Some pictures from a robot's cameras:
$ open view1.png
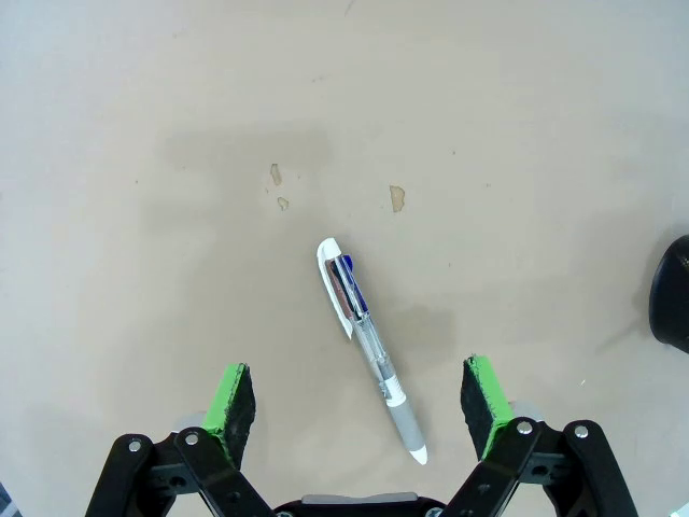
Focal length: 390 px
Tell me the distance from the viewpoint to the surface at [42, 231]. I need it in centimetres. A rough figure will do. 17cm
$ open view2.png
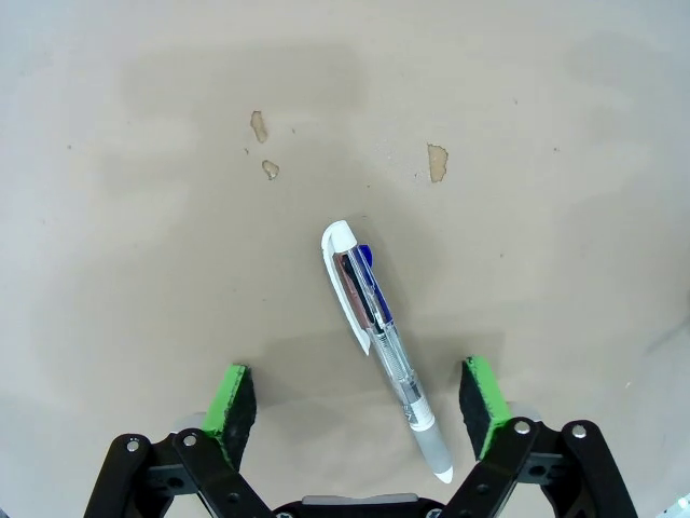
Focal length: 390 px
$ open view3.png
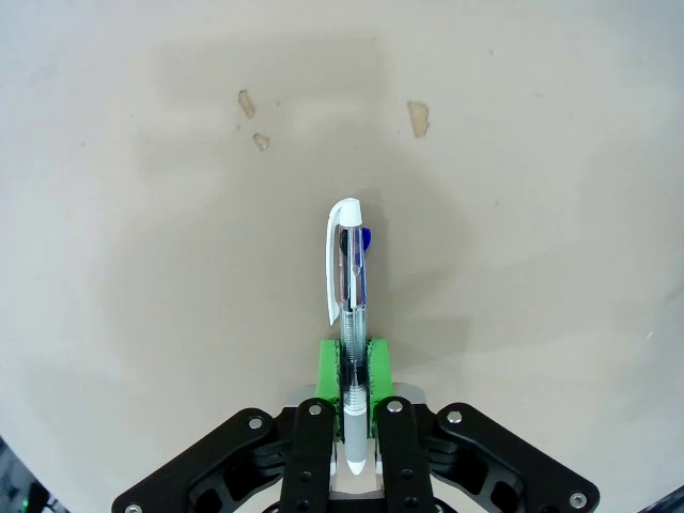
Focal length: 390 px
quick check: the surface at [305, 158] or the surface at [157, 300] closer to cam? The surface at [305, 158]
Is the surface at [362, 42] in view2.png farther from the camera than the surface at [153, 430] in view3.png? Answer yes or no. No
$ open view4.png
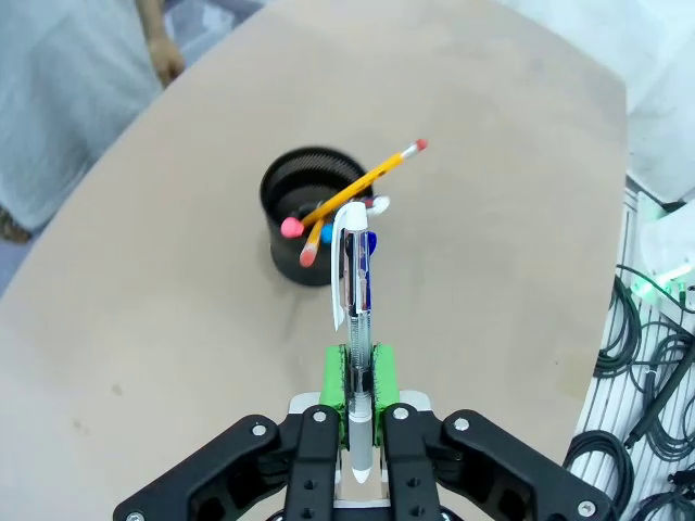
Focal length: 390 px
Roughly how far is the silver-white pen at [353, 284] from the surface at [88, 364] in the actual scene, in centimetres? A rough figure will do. 31cm
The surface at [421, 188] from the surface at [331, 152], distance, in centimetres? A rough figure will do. 15cm
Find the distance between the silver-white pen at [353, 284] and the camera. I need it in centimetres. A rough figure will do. 13cm
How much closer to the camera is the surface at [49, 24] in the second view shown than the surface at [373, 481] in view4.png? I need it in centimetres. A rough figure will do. 19cm
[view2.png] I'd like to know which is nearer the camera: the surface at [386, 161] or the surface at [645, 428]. The surface at [386, 161]
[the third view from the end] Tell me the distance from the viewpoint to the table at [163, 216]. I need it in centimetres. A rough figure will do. 12cm
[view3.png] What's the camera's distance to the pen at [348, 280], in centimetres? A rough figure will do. 13cm
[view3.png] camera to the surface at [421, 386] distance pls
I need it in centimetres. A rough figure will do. 17cm
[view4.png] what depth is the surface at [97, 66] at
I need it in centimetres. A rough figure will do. 42cm
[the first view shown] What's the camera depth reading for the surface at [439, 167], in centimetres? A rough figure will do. 18cm
